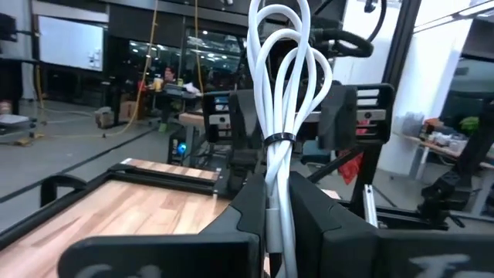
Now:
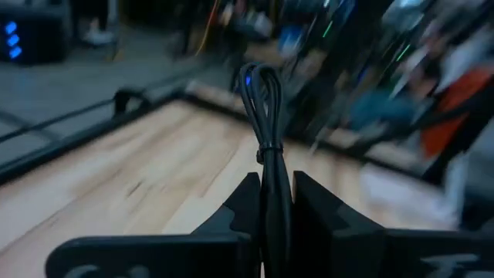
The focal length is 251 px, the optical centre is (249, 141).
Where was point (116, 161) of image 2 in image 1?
[50, 256]
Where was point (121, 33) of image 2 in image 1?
[39, 114]
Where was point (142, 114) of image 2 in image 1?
[78, 199]
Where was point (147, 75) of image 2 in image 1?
[74, 154]
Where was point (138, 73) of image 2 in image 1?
[63, 154]
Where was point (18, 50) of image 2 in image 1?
out of view
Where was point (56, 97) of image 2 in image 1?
out of view
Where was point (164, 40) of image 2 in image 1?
[91, 116]
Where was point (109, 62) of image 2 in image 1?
[24, 147]
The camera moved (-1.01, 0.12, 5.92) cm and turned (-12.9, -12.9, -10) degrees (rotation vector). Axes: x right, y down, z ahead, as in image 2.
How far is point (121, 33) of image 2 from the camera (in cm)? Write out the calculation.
Match in image 1: (39, 114)
Lens distortion: small
Without the rotation = (39, 114) rotated by (12.9, 12.9, 10) degrees = (123, 33)
Shift in x = 123 - 121 = 2 px, too small to triangulate
Depth by eye ≈ 469.9 cm
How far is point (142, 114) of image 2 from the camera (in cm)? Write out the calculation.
Match in image 1: (78, 199)
Lens distortion: small
Without the rotation = (78, 199) rotated by (12.9, 12.9, 10) degrees = (151, 116)
Shift in x = 151 - 142 = 9 px, too small to triangulate
Depth by eye ≈ 60.6 cm
